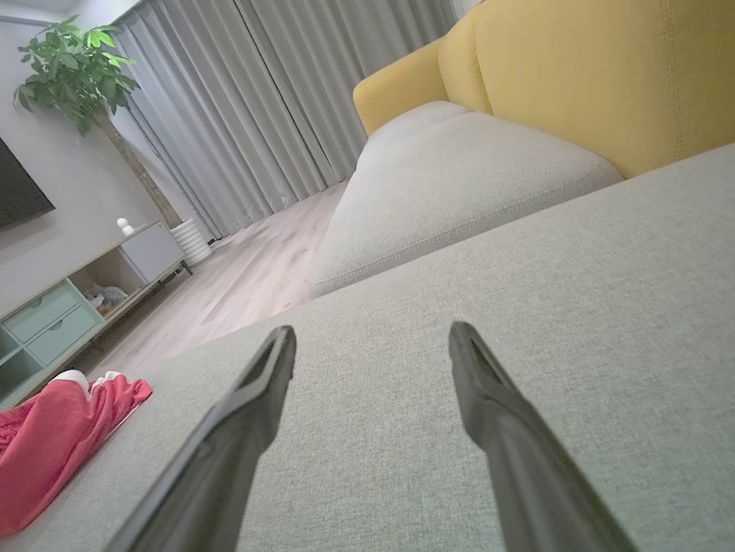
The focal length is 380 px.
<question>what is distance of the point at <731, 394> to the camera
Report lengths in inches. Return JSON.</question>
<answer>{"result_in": 6.5}</answer>
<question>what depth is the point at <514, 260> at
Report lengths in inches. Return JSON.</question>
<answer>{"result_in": 13.5}</answer>
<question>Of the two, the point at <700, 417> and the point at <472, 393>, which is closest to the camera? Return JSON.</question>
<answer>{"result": "point at <472, 393>"}</answer>
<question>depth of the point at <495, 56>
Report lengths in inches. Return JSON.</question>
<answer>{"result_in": 46.7}</answer>
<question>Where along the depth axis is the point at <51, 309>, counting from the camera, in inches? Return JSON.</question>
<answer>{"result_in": 78.2}</answer>
